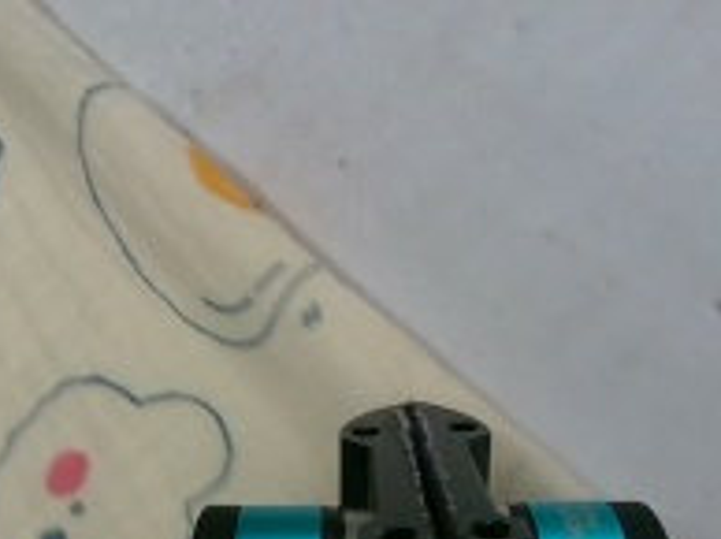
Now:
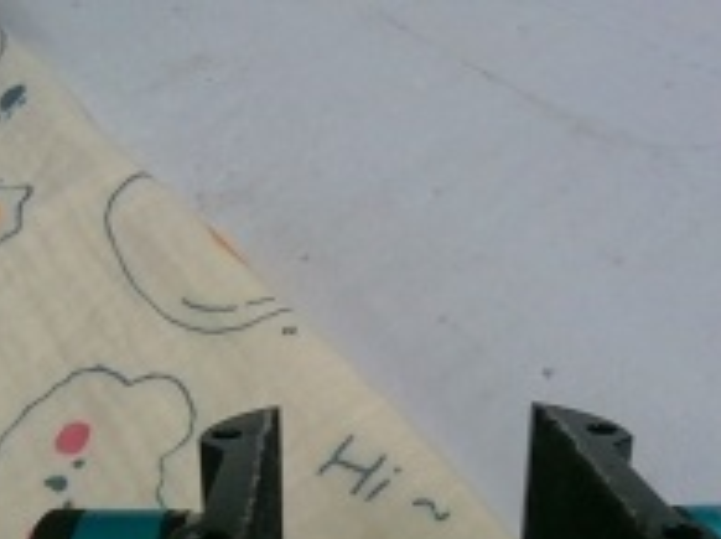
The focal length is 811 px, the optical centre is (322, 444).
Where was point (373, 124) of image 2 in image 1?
out of view
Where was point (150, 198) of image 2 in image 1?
[129, 110]
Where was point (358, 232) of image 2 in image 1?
[410, 112]
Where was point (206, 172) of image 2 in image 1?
[195, 58]
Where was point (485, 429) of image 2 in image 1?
[638, 414]
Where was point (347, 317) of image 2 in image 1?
[409, 252]
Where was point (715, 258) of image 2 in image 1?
out of view
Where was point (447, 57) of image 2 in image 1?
out of view
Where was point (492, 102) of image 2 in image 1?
out of view
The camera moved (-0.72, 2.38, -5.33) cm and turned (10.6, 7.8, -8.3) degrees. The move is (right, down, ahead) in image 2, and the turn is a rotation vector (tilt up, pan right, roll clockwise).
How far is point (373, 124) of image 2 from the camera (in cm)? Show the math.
Match in image 1: out of view, so can't triangulate
Depth: about 22.5 cm
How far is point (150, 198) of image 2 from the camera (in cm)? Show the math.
Match in image 1: (129, 110)
Lens distortion: small
Without the rotation = (129, 110) rotated by (-10.6, -7.8, 8.3) degrees = (63, 234)
Shift in x = 63 - 150 = -87 px
Pixels from centre = 63 - 322 = -259 px
Depth = (focal length * move right - pixels from centre * move ahead) / shift = (811 * (-0.72) - (-259) * (-5.33)) / (-87) = (-583.92 - 1380.47) / (-87) = -1964.39 / (-87) = 22.6 cm
